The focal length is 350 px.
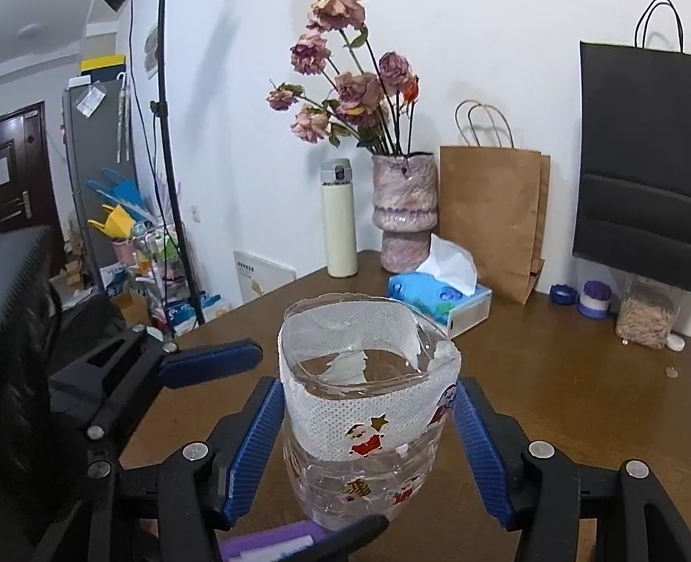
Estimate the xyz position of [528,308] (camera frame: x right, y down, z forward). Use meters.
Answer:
(0.313, 0.047, 0.542)

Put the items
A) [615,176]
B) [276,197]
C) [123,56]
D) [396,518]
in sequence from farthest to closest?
[123,56]
[276,197]
[615,176]
[396,518]

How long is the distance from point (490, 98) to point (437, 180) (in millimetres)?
193

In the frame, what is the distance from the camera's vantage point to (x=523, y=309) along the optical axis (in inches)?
21.40

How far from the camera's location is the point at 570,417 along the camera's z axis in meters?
0.315

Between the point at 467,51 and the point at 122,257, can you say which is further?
the point at 122,257

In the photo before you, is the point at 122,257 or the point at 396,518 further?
the point at 122,257

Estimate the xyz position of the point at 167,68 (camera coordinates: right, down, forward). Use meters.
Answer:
(-0.945, -1.106, 1.407)

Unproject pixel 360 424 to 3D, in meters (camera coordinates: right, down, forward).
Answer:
(0.004, 0.041, 0.095)

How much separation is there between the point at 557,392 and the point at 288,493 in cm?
32.8

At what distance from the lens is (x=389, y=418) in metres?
0.096

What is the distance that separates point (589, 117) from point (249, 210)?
112.4 cm

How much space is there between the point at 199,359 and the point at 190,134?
1.585 metres

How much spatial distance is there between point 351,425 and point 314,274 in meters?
0.650

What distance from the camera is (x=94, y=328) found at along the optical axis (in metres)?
0.924

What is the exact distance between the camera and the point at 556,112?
46.3 cm

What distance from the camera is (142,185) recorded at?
219.3 cm

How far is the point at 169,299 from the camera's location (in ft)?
5.691

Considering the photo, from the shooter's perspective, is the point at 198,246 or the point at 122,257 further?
the point at 122,257

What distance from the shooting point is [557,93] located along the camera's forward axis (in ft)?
1.466

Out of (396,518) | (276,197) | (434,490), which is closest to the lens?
(396,518)

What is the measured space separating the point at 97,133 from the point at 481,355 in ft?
9.121

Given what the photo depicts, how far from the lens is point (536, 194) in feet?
1.658
